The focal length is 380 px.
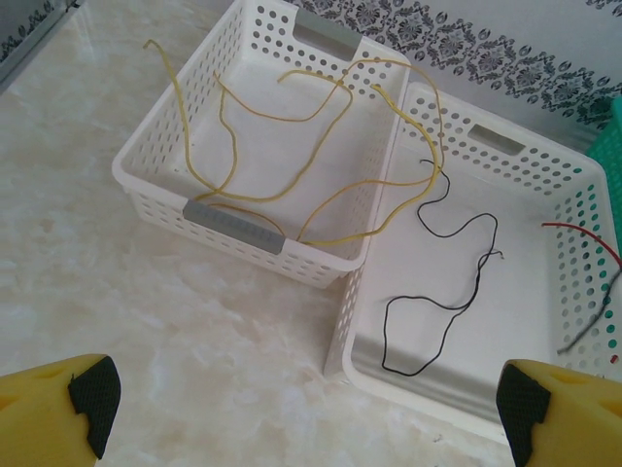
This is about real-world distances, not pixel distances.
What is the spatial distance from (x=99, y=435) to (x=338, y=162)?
1.296 feet

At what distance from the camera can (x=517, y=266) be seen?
1.459 feet

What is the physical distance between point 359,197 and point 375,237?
9.4 centimetres

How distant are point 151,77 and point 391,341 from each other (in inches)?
15.65

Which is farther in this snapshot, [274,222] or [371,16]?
[371,16]

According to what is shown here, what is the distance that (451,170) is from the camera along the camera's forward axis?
489 mm

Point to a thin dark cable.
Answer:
(453,308)

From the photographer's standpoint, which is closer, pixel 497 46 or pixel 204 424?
pixel 204 424

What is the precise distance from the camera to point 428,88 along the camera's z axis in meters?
0.428

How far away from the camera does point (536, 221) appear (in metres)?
0.486

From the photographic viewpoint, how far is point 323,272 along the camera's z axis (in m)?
0.328

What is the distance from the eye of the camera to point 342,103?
1.615 ft

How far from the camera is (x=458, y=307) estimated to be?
1.295ft

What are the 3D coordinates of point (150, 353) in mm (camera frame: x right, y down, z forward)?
(-126, 95, 310)

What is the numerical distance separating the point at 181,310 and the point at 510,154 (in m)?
0.413

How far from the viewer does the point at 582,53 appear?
1.583 ft

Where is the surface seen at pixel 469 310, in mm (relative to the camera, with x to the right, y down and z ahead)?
(175, 78, 402)

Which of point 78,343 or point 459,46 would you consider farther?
point 459,46
